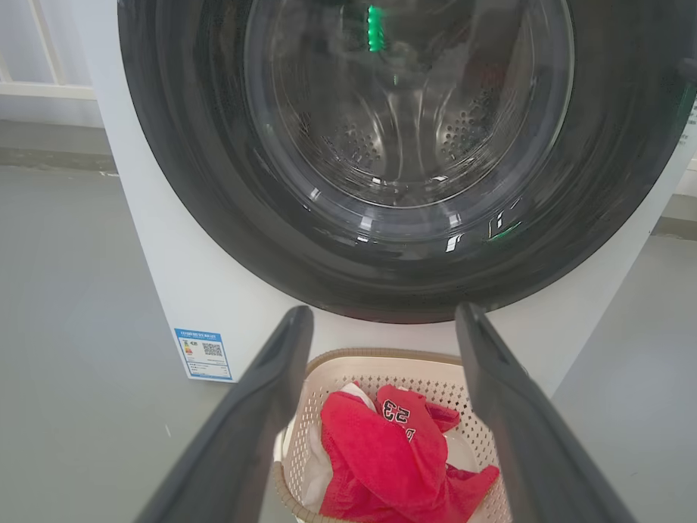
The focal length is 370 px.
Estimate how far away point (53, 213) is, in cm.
101.8
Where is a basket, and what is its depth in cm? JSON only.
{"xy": [425, 372], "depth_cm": 54.9}
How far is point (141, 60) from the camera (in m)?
0.301
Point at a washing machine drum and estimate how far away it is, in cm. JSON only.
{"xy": [412, 139], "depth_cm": 41.5}
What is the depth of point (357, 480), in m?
0.434
